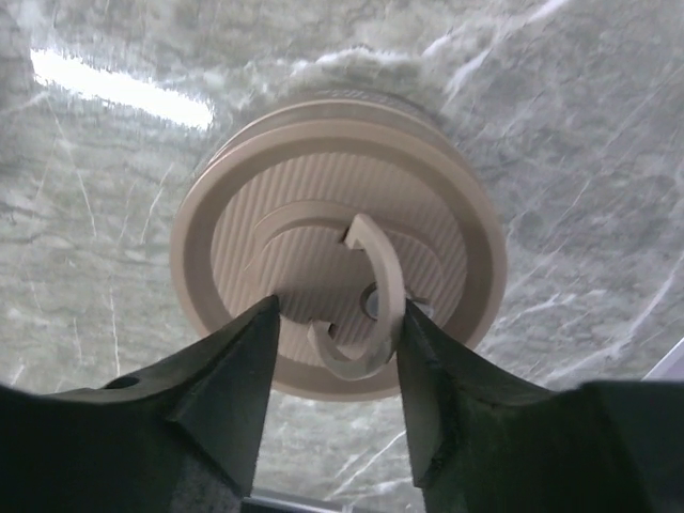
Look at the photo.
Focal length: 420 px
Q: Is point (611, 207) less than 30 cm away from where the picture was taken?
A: Yep
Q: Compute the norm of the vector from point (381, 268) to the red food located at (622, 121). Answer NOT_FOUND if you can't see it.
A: NOT_FOUND
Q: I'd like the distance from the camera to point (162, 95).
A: About 17.4 cm from the camera.
